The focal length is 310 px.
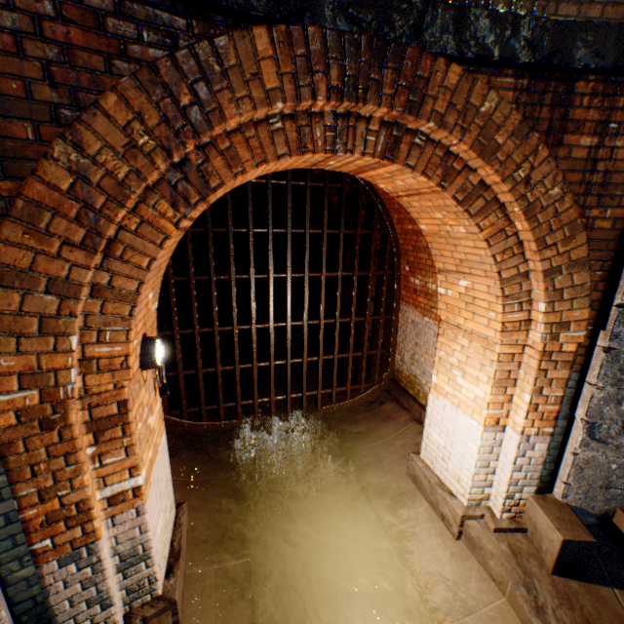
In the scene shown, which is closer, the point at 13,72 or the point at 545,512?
the point at 13,72

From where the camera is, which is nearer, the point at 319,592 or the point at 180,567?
the point at 180,567

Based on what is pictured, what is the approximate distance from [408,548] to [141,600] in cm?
275

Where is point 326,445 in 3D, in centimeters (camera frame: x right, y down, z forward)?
(25, 231, 542)

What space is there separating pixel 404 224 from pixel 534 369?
2954 mm

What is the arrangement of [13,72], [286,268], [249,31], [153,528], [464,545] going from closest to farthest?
[13,72]
[249,31]
[153,528]
[464,545]
[286,268]

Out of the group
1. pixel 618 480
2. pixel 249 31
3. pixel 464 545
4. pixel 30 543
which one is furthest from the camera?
pixel 464 545

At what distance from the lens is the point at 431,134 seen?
7.79ft

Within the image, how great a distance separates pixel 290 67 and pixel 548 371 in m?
3.35

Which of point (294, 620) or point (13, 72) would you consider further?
point (294, 620)

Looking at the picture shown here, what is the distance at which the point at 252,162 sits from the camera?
2.10 meters

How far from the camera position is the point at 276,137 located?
2107mm

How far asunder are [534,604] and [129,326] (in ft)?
14.0

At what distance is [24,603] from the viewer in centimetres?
209

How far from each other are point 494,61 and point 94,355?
3.39 meters

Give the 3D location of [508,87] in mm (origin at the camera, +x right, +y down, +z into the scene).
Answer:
(1499, -1715, 2381)

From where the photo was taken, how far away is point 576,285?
2723 mm

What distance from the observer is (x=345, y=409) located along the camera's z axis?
616 cm

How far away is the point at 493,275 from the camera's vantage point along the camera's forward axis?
113 inches

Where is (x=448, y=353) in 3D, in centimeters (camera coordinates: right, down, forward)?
(163, 50, 374)

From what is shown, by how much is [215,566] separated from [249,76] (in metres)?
4.44

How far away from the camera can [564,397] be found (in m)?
3.20

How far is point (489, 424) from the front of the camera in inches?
132
